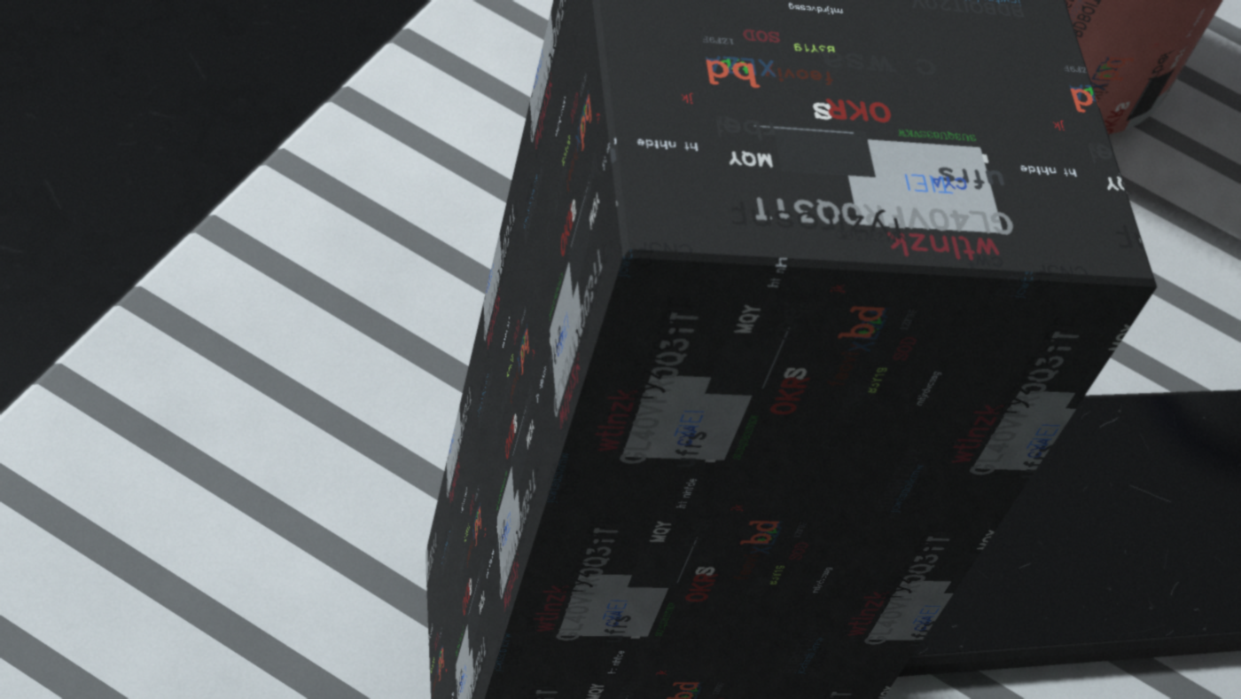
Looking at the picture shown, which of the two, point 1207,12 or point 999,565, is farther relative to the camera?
point 1207,12

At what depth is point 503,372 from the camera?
34.4 centimetres

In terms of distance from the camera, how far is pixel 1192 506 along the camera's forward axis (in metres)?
0.49

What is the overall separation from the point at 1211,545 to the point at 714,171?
268mm

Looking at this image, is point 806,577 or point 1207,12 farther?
point 1207,12

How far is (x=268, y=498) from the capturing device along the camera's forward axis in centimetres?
44.7

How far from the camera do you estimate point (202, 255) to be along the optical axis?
485 millimetres

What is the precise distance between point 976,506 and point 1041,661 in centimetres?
16.0

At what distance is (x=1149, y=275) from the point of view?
0.27 metres

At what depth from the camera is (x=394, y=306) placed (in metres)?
0.49

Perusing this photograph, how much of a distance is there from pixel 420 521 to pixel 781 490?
0.549ft

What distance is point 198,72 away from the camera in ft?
5.90

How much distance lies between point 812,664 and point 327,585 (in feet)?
0.43

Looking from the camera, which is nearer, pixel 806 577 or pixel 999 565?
pixel 806 577

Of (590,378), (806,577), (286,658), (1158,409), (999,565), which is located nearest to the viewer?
(590,378)

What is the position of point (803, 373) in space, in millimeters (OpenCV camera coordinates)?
(26, 3, 276)

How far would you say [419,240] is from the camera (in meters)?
0.50

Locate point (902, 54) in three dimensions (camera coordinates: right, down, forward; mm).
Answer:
(41, -43, 284)

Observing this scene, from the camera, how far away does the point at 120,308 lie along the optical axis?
0.47 metres

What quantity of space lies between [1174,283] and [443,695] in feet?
0.84

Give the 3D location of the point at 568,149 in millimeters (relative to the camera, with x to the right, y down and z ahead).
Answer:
(-8, -30, 292)

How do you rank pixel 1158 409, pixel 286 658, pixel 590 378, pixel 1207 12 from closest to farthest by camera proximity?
pixel 590 378 → pixel 286 658 → pixel 1158 409 → pixel 1207 12
